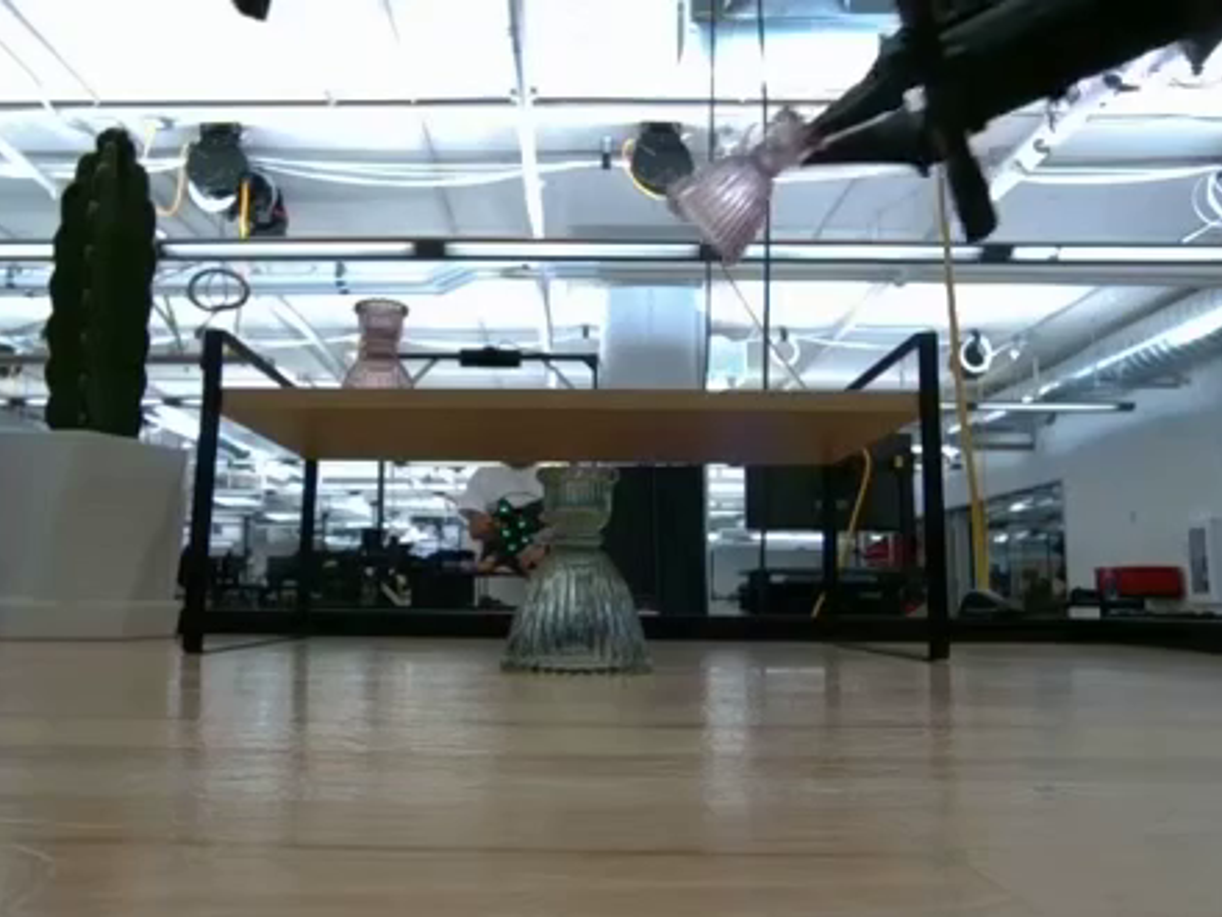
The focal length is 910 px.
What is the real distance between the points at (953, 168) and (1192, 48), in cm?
12.6
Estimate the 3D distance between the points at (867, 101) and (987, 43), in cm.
6.5
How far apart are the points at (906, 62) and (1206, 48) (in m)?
0.14
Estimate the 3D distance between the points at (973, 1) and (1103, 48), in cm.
8.3
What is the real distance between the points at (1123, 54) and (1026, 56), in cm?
4.9
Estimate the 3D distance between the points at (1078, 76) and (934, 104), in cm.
7.4
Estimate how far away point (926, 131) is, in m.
0.53
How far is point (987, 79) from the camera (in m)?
0.50
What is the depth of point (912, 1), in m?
0.48
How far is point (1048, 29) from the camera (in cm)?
47.6
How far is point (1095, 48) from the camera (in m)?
0.48
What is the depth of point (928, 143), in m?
0.54
